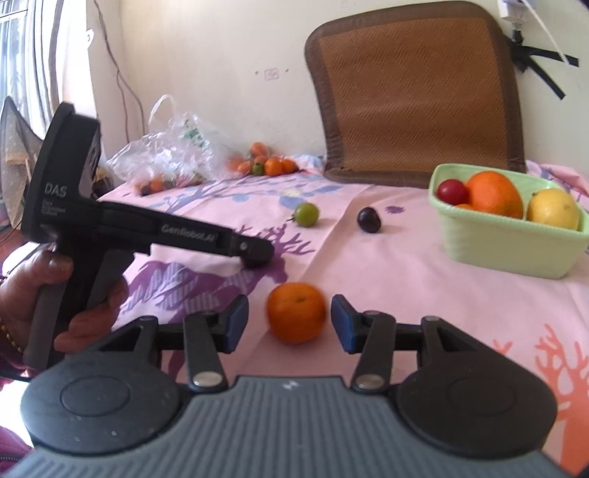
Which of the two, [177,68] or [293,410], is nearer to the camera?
[293,410]

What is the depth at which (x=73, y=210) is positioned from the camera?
0.361 feet

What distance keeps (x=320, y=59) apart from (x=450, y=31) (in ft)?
0.839

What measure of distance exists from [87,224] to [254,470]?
136 mm

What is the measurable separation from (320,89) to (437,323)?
515 mm

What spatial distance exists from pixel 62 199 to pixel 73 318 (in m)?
0.081

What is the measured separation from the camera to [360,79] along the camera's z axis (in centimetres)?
43.5

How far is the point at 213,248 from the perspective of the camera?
159 mm

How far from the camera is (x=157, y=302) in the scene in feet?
0.706

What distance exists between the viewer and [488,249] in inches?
6.98

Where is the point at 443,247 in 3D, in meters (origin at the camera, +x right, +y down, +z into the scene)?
(0.146, 0.011, 0.229)

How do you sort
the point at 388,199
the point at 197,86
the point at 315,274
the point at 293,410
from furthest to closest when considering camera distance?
1. the point at 197,86
2. the point at 388,199
3. the point at 315,274
4. the point at 293,410

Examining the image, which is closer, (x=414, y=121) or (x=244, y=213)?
(x=244, y=213)

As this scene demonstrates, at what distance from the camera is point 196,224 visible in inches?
5.91

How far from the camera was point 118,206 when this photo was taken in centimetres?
12.5

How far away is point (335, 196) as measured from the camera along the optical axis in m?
0.384

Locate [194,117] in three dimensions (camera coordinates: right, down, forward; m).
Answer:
(-0.218, -0.277, 0.572)
